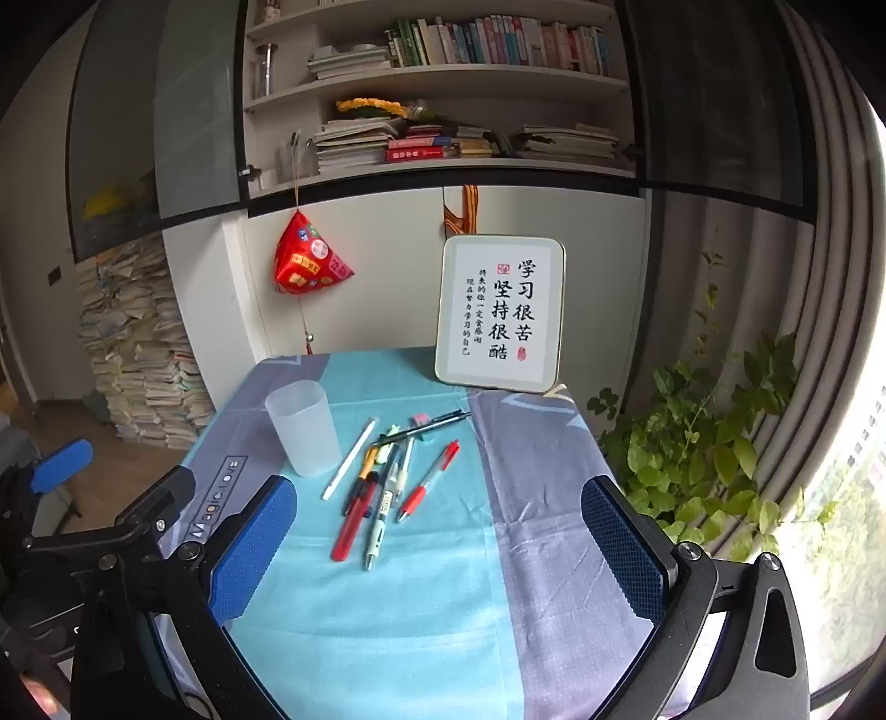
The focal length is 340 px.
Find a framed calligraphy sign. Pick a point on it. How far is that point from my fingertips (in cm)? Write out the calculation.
Where the fingertips would meet: pixel (443, 472), depth ≈ 12.9 cm
Framed calligraphy sign: pixel (501, 313), depth ≈ 50.7 cm
Forward = object depth - fingertip depth = 50.7 - 12.9 = 37.8 cm
Right of the fingertips ≈ 9.3 cm
Down from the fingertips ≈ -13.5 cm
Straight-line distance = √(forward² + right² + down²) = √(37.8² + 9.3² + (-13.5)²) = 41.2 cm
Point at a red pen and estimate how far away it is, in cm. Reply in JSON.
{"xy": [429, 481], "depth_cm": 36.8}
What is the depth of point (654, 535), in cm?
6.9
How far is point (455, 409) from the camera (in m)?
0.483
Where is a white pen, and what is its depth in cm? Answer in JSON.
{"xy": [350, 458], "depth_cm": 40.3}
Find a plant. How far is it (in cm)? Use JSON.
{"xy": [715, 443], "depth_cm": 47.2}
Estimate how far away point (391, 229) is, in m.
0.737
